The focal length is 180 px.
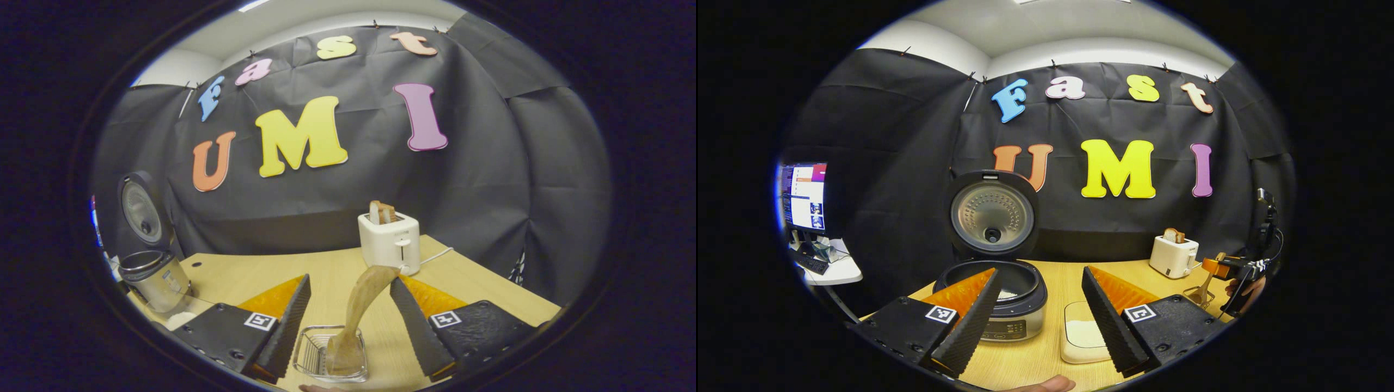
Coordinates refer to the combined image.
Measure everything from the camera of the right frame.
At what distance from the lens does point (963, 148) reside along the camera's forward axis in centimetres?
84.2

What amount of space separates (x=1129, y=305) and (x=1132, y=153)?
0.69 m

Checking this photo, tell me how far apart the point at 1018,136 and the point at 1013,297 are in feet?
2.60

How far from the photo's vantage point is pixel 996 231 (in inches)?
14.19

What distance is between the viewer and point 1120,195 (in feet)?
2.12

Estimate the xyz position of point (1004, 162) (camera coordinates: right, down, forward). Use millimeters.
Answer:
(-196, -190, 806)

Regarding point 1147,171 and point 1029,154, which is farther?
point 1029,154

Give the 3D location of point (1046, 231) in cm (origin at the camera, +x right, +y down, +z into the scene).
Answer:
(0.5, 16.6, 72.4)

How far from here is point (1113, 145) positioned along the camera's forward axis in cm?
64.7

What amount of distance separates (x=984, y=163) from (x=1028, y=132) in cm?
28.2

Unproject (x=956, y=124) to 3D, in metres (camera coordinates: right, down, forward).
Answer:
(-0.534, -0.493, 0.846)

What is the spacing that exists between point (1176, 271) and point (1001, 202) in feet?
1.95

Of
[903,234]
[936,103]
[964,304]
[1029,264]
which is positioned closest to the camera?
[964,304]

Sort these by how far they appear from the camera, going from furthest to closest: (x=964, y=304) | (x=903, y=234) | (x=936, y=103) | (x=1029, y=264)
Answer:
(x=936, y=103) > (x=903, y=234) > (x=1029, y=264) > (x=964, y=304)

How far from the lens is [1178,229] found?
564 mm

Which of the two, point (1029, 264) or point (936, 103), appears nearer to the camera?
point (1029, 264)

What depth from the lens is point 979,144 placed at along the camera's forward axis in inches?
33.12

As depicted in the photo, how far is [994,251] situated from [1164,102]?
3.165 feet

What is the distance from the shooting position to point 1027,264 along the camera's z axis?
36.3cm

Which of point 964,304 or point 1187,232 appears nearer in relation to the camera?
point 964,304

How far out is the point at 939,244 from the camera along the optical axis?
74.9 centimetres

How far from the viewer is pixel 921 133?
2.207ft

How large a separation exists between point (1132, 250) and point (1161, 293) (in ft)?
1.02
